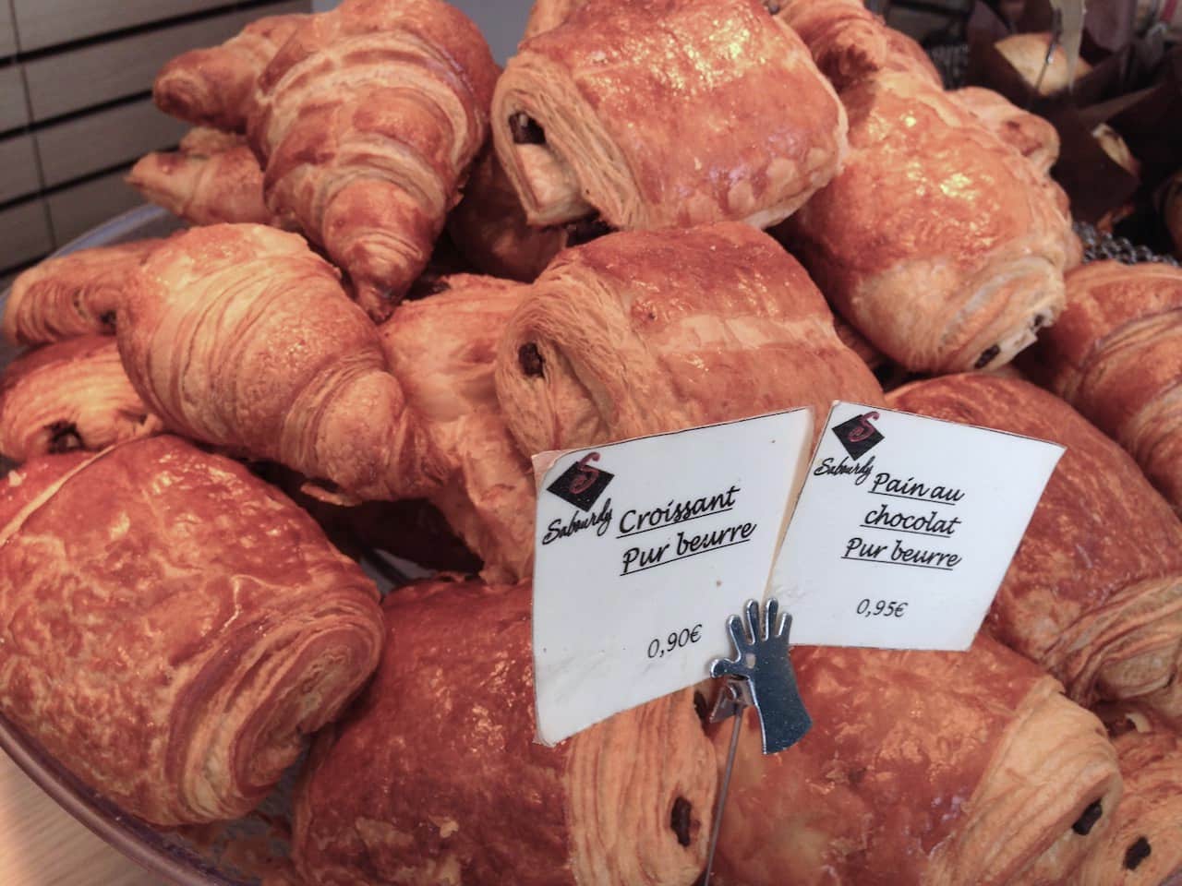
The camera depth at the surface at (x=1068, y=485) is 0.55 m.
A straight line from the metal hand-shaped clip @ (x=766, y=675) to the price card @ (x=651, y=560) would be 0.05 m long.
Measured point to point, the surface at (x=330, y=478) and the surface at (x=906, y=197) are 0.24 m apart.
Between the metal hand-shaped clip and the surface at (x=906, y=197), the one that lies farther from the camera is the surface at (x=906, y=197).
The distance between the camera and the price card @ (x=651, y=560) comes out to 0.39 m.
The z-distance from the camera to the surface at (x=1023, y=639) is 0.53 m.
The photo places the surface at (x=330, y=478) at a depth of 0.54 m.
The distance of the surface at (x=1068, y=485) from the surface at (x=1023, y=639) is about 0.06 m.
